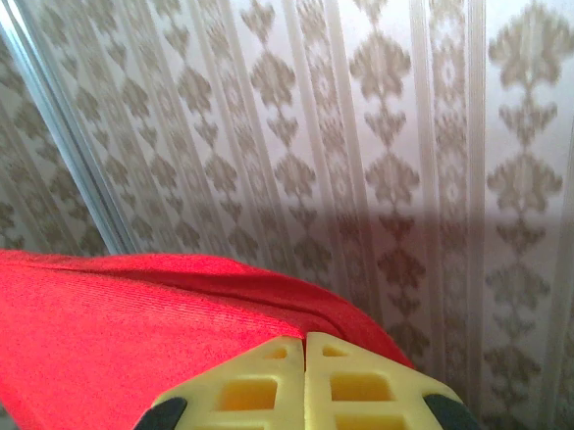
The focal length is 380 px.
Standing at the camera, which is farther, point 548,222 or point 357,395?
point 548,222

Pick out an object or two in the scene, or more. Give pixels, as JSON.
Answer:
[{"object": "red t-shirt", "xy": [111, 314]}]

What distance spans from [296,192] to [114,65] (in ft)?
1.212

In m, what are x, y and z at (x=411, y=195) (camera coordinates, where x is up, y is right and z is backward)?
(0.024, 0.152, -0.461)

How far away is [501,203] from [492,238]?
48mm

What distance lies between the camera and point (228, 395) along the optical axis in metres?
0.071

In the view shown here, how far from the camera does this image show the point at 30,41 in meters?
0.687

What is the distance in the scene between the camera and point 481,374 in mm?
544

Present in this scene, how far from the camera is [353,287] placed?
0.592 metres

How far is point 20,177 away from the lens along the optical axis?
0.718 meters

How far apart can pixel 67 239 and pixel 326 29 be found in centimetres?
67.8

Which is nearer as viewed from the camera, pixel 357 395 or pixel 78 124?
pixel 357 395

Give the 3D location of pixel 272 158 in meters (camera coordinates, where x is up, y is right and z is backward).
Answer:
(0.081, -0.021, -0.547)

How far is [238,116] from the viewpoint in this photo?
21.24 inches

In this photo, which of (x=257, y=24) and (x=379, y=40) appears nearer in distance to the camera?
(x=379, y=40)

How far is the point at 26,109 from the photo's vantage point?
2.341 feet

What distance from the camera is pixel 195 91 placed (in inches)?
22.01

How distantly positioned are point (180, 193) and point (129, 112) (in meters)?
0.164
